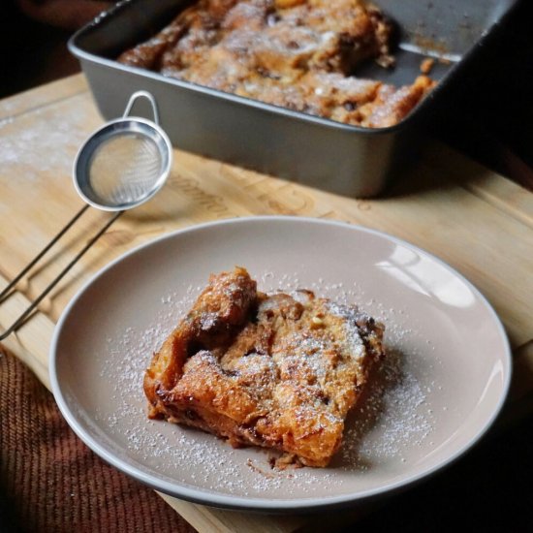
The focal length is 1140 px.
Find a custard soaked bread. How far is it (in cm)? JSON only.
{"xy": [265, 368], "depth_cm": 51.1}
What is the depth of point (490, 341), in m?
0.540
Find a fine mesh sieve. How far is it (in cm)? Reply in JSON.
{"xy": [123, 161], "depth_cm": 68.5}
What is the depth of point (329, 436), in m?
0.481
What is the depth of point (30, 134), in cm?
74.2
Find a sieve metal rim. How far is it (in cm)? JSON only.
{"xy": [117, 131], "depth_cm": 69.0}
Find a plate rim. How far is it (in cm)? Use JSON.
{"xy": [266, 502], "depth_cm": 46.4}
